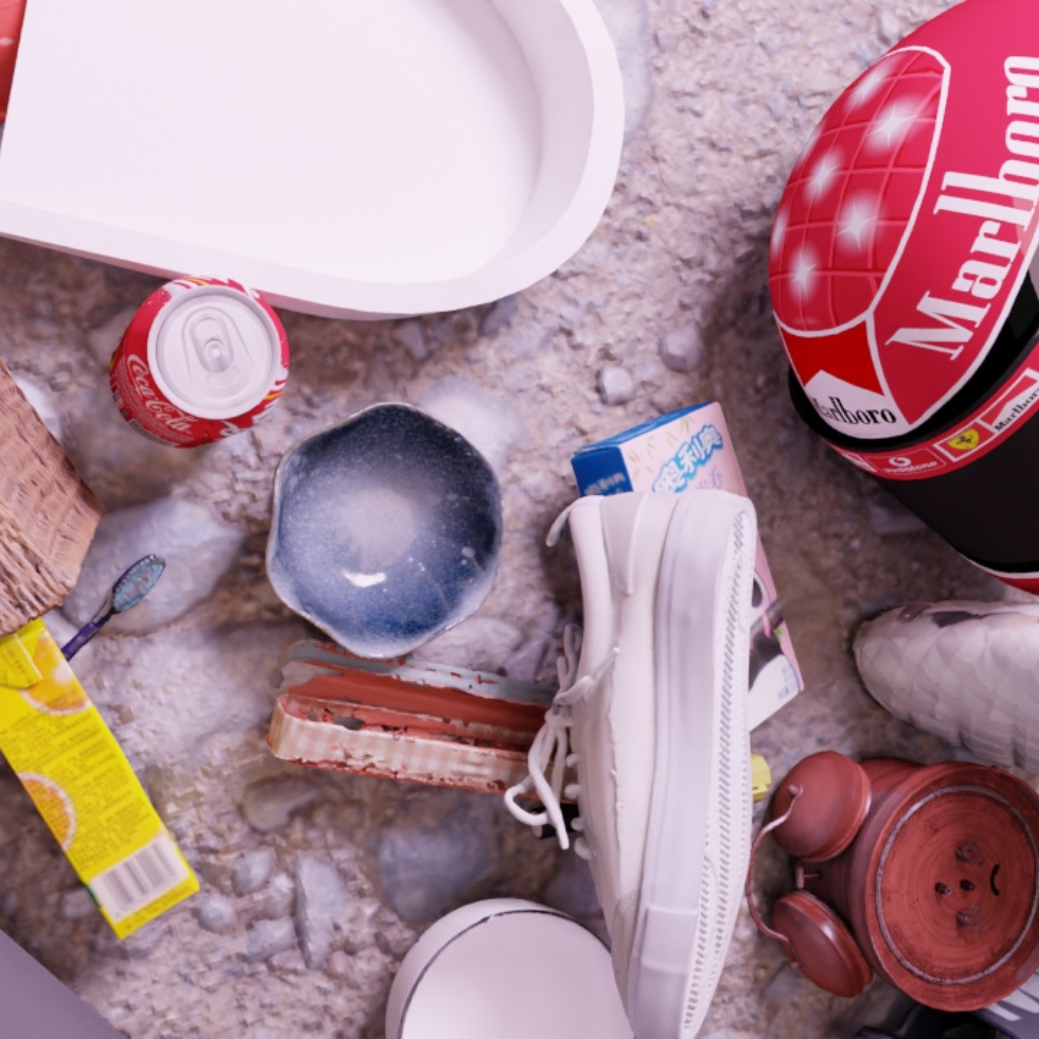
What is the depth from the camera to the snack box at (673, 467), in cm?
63.3
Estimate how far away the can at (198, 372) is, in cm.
54.7
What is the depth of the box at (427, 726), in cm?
61.7
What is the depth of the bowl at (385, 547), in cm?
59.5
